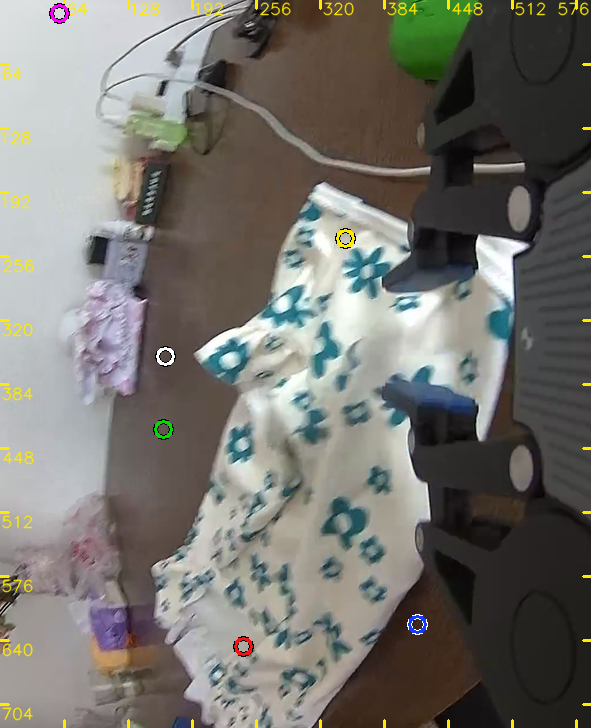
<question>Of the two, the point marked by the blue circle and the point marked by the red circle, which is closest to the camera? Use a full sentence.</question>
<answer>In the depth comparison of the point marked by the blue circle and the point marked by the red circle, the closer one is the point marked by the blue circle.</answer>
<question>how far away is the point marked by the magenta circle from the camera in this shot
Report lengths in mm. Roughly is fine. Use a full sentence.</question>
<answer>The camera is separated from the point marked by the magenta circle by 487mm.</answer>
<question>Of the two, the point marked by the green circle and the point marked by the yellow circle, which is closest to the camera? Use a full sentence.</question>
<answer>Looking at the point marked by the green circle and the point marked by the yellow circle, what sits nearer the lens is the point marked by the yellow circle.</answer>
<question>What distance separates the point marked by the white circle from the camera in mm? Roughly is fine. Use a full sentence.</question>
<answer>As far as I can tell, the point marked by the white circle is 571mm from the camera.</answer>
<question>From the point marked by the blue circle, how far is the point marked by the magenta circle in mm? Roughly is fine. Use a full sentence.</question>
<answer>distance from the point marked by the blue circle to the point marked by the magenta circle is roughly 900mm</answer>
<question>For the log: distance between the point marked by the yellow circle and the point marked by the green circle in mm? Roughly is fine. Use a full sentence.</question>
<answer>A straight line from the point marked by the yellow circle to the point marked by the green circle would be 404mm long.</answer>
